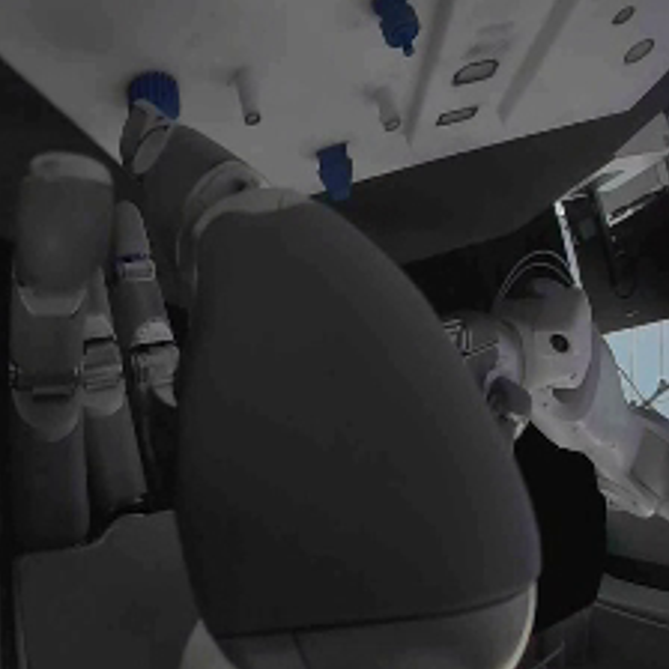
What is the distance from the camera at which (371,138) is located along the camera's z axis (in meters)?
0.24

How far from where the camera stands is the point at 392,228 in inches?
18.05

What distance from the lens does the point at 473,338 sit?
0.36 m

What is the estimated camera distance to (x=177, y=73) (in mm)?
133

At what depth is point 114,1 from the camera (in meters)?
0.09

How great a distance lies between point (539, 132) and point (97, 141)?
314 mm

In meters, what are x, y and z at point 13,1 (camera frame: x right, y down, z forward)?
(-0.089, -0.078, 0.073)

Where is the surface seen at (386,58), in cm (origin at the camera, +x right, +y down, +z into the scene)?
(2.8, -9.8, 16.6)

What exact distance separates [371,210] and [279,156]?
16.6 cm

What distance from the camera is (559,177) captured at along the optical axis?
443 mm

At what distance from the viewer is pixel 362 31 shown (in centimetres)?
14.6

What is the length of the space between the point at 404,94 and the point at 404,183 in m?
0.14

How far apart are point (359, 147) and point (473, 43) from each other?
9.8cm

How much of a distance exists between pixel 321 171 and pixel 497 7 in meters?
0.12

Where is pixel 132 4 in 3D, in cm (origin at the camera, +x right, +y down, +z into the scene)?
(-5.9, -8.3, 9.6)

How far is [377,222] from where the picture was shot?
41.8 cm

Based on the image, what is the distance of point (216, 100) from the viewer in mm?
157

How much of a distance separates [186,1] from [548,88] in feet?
0.72
